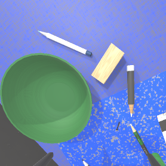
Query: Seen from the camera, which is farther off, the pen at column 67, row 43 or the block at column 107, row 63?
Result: pen
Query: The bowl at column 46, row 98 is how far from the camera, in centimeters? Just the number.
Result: 31.4
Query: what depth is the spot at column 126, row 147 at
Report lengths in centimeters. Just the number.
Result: 27.4
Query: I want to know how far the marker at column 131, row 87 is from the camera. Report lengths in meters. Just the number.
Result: 0.255
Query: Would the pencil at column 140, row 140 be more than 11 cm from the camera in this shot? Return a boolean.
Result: true
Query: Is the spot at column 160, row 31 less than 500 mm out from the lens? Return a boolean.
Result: true
